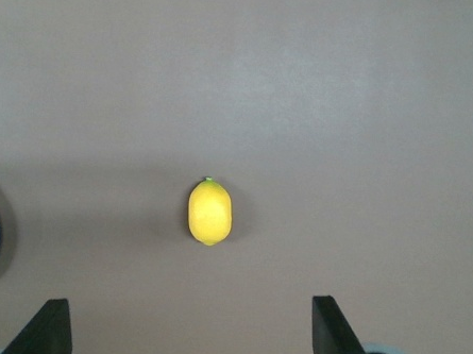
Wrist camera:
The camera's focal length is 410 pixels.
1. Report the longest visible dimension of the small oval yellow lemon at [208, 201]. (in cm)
about 9.2 centimeters
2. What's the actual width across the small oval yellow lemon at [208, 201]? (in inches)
about 2.3 inches
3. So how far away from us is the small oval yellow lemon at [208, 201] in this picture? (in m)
about 0.549 meters
